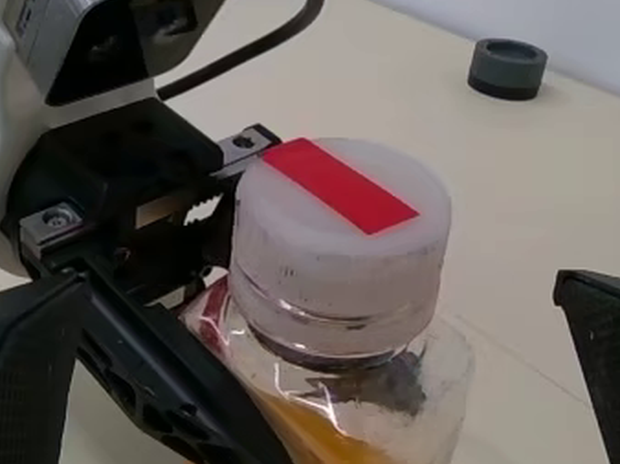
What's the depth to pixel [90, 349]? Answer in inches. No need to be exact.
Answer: 6 inches.
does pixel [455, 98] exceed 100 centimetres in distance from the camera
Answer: No.
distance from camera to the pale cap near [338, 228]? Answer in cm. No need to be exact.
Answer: 13 centimetres.
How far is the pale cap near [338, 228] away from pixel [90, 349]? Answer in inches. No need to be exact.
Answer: 3 inches.
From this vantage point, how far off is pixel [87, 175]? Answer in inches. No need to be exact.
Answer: 7 inches.
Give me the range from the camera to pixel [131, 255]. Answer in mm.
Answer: 184 millimetres.
